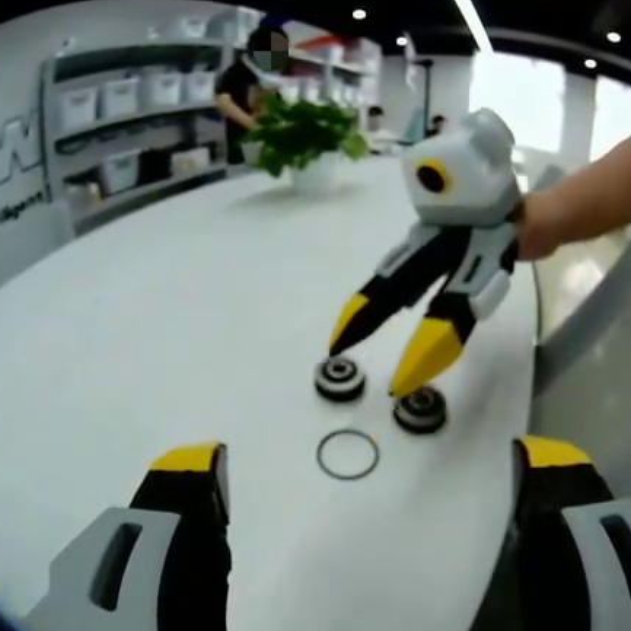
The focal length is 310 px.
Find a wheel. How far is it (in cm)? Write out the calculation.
Position in the image: (338, 376)
Edge pixels: (315, 379), (365, 379)
Size in the image = 365 - 315 = 50 px
Actual size ≈ 4.1 cm
Depth = focal length * actual size / size in the image = 310 * 4.1 / 50 = 25.4 cm
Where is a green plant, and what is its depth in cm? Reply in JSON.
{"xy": [296, 133], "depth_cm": 70.0}
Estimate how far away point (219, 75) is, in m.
1.788
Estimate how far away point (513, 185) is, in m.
0.187
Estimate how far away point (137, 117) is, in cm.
136.1
